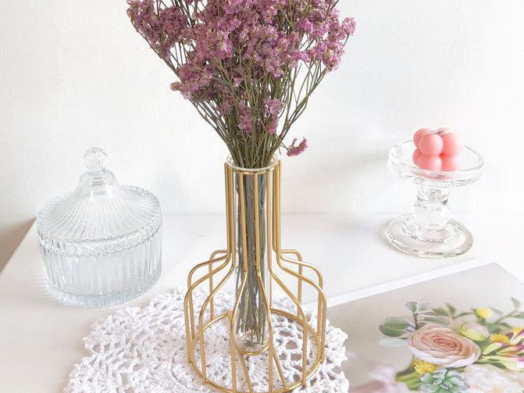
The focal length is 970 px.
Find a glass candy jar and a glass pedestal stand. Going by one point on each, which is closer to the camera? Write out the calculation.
Glass candy jar: pixel (101, 238), depth ≈ 85.8 cm
Glass pedestal stand: pixel (431, 206), depth ≈ 96.5 cm
Compare the depths: 85.8 < 96.5
Closer to the camera: glass candy jar
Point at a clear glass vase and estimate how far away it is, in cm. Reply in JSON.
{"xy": [254, 298], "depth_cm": 76.4}
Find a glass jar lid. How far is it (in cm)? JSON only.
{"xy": [99, 210], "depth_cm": 87.9}
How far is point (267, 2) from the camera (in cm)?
66.6
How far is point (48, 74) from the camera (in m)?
0.97
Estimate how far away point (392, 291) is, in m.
0.88
